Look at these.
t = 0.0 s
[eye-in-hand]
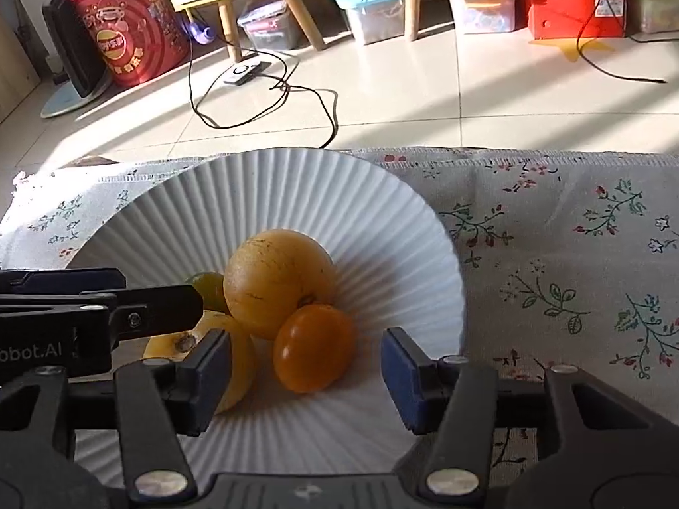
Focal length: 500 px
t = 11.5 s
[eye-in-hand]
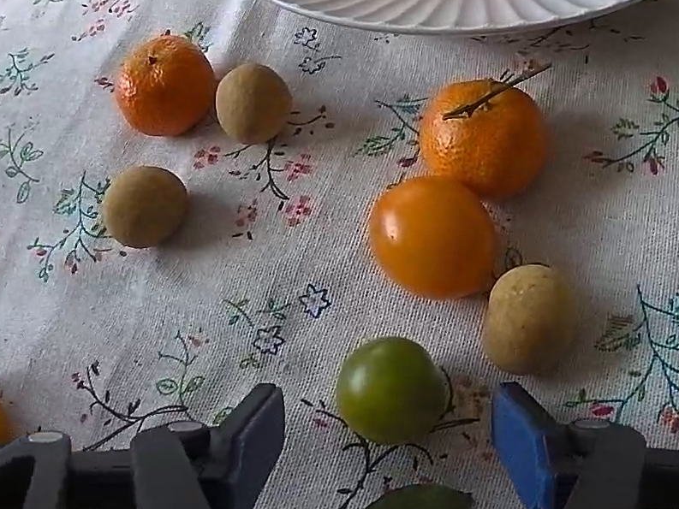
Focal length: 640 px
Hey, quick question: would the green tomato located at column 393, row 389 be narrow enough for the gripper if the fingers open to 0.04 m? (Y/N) Y
